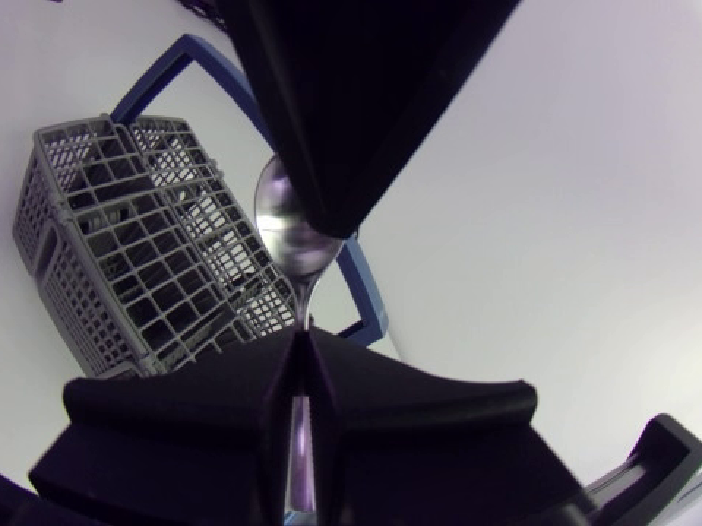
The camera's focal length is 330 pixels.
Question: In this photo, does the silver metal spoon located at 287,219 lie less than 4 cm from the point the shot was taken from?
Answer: No.

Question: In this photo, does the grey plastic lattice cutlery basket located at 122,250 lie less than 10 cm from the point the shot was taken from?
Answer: No.

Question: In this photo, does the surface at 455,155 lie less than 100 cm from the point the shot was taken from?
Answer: Yes.

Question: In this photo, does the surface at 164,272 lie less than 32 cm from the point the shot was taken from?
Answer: Yes.

